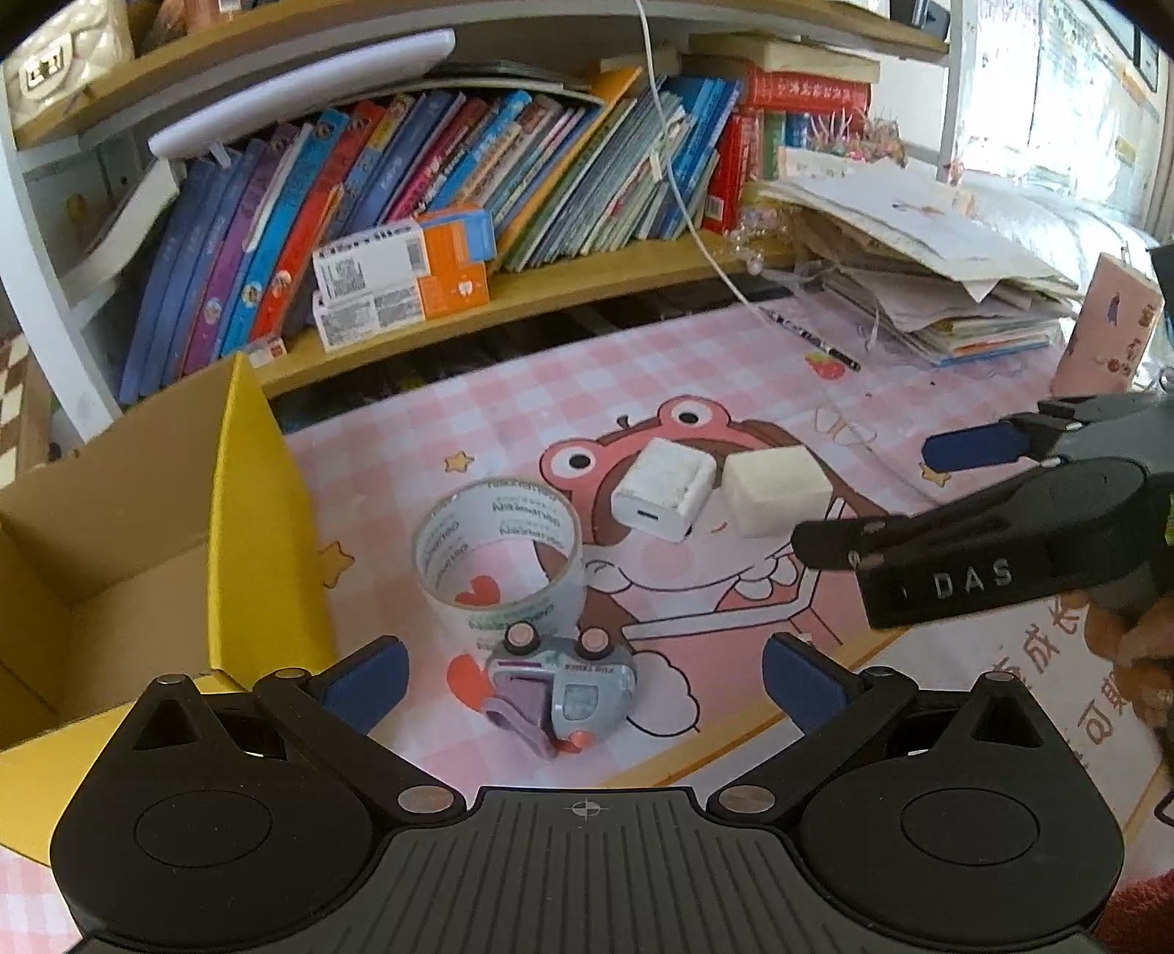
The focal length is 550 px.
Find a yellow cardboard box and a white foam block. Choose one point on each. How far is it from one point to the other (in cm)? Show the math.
Yellow cardboard box: pixel (165, 548), depth ≈ 29.5 cm
White foam block: pixel (776, 488), depth ≈ 28.6 cm
Offset across the image ≈ 39.6 cm
Depth offset = 29.5 − 28.6 = 0.9 cm
Distance = √(offset across the image² + depth offset²) = √(39.6² + 0.9²) = 39.6 cm
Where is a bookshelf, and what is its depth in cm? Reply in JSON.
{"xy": [642, 266], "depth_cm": 48.1}
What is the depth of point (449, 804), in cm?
5.9
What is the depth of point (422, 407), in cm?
40.1
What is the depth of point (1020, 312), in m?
0.382
